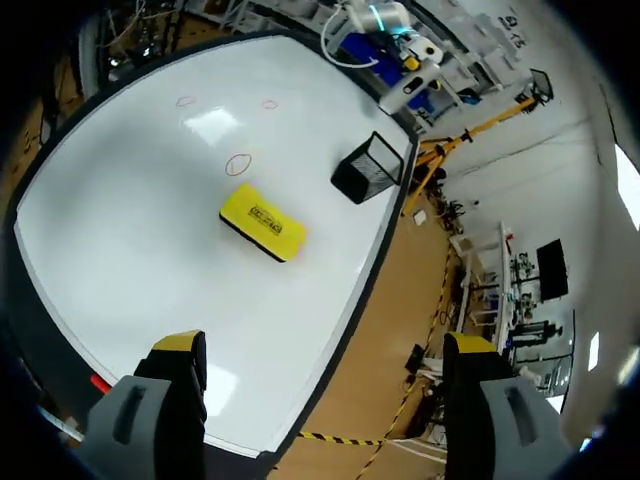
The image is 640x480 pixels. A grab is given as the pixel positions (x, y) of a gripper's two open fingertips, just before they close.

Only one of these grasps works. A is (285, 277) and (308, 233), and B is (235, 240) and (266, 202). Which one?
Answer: B

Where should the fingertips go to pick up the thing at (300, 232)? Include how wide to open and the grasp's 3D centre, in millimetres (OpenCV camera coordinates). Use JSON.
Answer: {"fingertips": [[263, 268], [299, 219]], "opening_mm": 89, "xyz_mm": [-56, -4, 275]}

